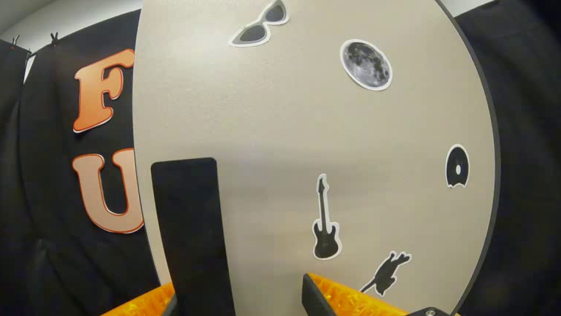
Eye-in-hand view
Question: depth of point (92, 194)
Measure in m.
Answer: From where the picture was taken, point (92, 194) is about 0.602 m away.

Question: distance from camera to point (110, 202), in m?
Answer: The camera sees point (110, 202) at a depth of 0.609 m.

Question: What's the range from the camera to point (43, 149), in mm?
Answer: The estimated depth of point (43, 149) from the camera is 584 mm.

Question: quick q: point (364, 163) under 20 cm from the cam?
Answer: yes

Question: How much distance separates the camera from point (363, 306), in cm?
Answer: From the lens, point (363, 306) is about 9.3 cm away.

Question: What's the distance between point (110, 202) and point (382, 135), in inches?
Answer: Measured point to point, point (110, 202) and point (382, 135) are 30.4 in apart.

